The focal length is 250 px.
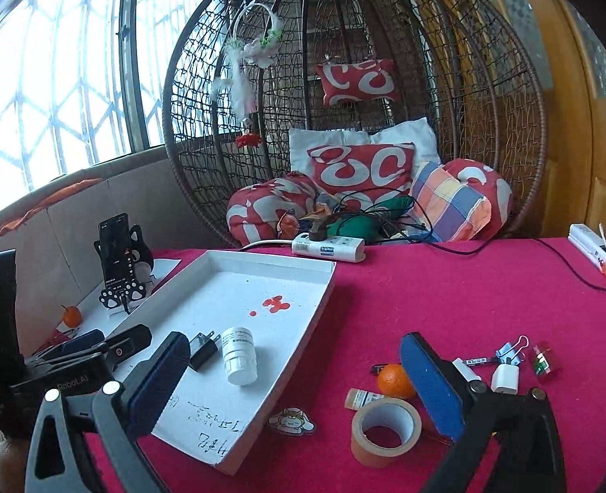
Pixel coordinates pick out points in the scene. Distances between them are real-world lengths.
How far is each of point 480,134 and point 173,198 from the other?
1.025 m

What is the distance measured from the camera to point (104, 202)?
19.09 inches

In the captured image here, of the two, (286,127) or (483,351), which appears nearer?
(483,351)

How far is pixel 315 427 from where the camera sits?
17.5cm

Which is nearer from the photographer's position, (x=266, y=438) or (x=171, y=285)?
(x=266, y=438)

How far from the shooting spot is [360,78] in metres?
0.778

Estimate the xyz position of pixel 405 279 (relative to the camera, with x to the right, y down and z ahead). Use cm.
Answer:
(15.8, 5.0, 36.1)

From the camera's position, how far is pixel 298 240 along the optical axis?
1.520 ft

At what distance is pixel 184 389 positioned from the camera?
228 mm

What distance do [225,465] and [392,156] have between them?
905 millimetres

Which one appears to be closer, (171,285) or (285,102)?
(171,285)

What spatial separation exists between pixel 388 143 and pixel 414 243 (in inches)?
22.37

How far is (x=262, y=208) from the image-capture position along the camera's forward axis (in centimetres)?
56.0

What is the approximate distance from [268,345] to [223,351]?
0.058m

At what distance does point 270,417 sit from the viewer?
196mm

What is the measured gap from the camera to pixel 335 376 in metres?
0.235

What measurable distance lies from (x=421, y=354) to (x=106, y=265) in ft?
1.686

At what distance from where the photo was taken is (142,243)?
1.424ft

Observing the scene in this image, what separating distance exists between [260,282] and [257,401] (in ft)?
0.711

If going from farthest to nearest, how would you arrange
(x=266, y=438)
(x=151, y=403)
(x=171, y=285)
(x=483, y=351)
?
(x=171, y=285) > (x=483, y=351) > (x=266, y=438) > (x=151, y=403)

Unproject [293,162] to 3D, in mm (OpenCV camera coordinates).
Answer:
(-35, -316, 911)

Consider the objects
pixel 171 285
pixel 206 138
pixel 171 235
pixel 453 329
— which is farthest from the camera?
pixel 171 235

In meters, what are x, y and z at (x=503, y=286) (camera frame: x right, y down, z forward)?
(0.308, 0.056, 0.291)
